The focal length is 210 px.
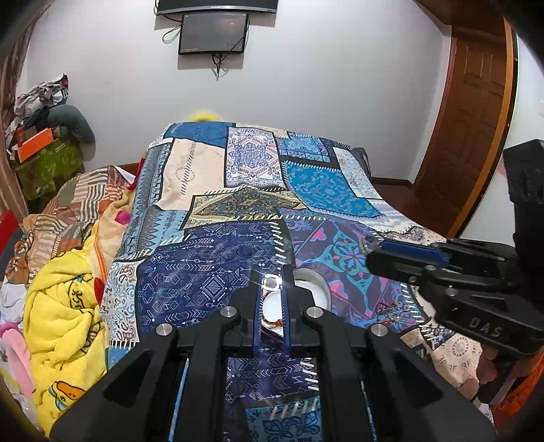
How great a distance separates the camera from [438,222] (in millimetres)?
1552

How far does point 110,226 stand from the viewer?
0.377 m

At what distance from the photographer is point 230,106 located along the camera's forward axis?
1217mm

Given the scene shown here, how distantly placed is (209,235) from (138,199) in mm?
278

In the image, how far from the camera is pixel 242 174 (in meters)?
0.572

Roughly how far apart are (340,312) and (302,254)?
97mm

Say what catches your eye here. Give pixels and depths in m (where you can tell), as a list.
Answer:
- screen (213, 32)
- white dish (314, 289)
- patchwork bedspread (237, 190): 0.493 m
- wooden door (472, 129)
- small silver ring (271, 282)

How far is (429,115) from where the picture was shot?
148.5cm

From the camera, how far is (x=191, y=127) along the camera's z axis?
24.39 inches

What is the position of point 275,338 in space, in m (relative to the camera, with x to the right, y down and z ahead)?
(0.003, 0.119, 0.184)

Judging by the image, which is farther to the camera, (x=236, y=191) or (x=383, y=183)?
(x=383, y=183)

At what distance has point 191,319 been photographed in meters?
0.198

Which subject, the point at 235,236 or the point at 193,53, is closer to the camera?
the point at 235,236

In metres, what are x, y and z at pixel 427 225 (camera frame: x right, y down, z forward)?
(1.465, 0.057, 1.590)

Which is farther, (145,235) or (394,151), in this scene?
(394,151)

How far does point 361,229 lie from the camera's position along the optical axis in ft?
1.215

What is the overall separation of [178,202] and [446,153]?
2.175 metres

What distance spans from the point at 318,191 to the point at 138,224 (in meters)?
0.470
